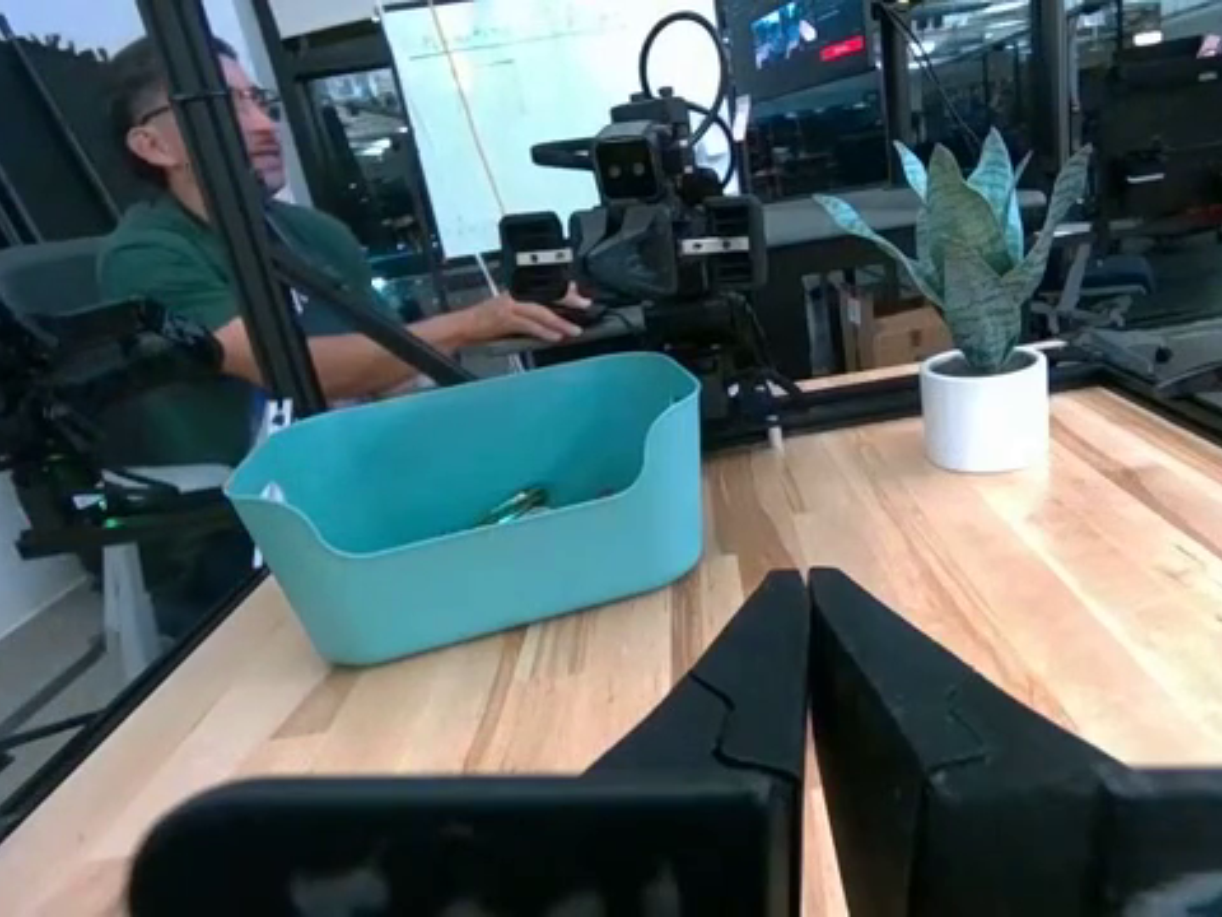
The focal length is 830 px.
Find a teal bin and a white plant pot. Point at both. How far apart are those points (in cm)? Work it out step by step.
Teal bin: pixel (365, 495), depth ≈ 58.8 cm
White plant pot: pixel (986, 416), depth ≈ 60.1 cm
Difference across the image ≈ 45.2 cm
Depth difference = 60.1 - 58.8 = 1.3 cm
Total distance = √(difference across the image² + depth difference²) = √(45.2² + 1.3²) = 45.2 cm
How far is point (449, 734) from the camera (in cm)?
41.1
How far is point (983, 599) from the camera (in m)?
0.455
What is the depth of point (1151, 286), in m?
3.311
